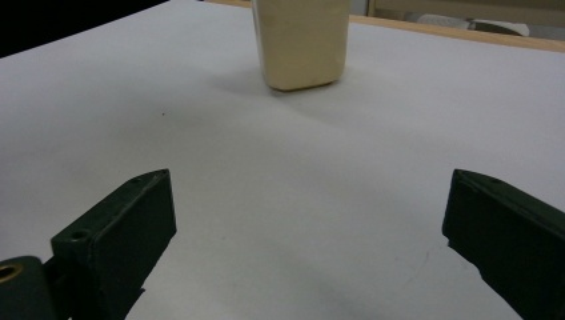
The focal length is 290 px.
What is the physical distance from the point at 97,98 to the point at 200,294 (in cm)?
27.5

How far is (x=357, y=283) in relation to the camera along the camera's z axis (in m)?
0.150

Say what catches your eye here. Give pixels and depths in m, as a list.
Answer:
- cream cup (303, 43): 0.258 m

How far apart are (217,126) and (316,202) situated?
0.405 ft

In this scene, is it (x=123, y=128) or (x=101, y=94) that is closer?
(x=123, y=128)

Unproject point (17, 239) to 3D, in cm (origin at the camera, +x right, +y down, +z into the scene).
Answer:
(-17.3, 5.2, 18.8)

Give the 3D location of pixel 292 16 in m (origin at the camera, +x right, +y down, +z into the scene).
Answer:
(0.009, -0.119, 0.240)

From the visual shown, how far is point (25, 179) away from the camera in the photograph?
0.231m

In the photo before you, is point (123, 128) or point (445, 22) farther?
point (445, 22)

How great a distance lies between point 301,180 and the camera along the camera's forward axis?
0.206 metres

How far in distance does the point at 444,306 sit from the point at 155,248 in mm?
135

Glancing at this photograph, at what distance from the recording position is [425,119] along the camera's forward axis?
0.245 meters

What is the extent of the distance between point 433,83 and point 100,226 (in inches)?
12.11

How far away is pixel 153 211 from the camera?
0.082 meters

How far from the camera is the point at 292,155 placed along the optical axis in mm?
226

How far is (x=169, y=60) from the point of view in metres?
0.380

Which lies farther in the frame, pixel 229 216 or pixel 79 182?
pixel 79 182

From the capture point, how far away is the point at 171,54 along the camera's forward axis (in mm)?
398
